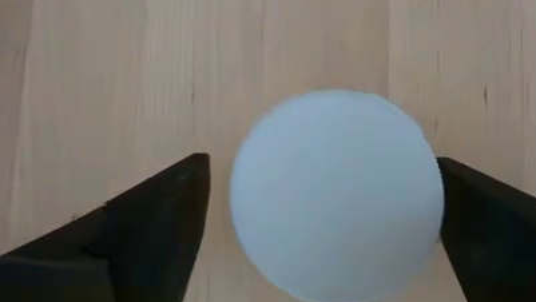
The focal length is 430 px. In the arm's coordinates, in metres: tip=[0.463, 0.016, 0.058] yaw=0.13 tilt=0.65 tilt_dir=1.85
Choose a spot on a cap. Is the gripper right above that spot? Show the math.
Cap: pixel (337, 197)
Going straight down, the gripper lands at: (321, 178)
Error right in the picture ≈ 0.004 m
Error up in the picture ≈ -0.003 m
Picture right, in the arm's axes = (cos(yaw), sin(yaw)) = (cos(0.13), sin(0.13)) = (0.992, 0.130)
Picture up, in the arm's axes = (-sin(yaw), cos(yaw)) = (-0.130, 0.992)
Move = error right × picture right + error up × picture up = 0.004 × (0.992, 0.130) + (-0.003) × (-0.130, 0.992) = (0.004, -0.002) m
Goal = tip + move = (0.463, 0.016) + (0.004, -0.002) = (0.467, 0.014) m
Length of the move = √(0.004² + (-0.002)²) = 0.004 m
Lined up (within 0.02 m)? 0.004 < 0.02, so yes
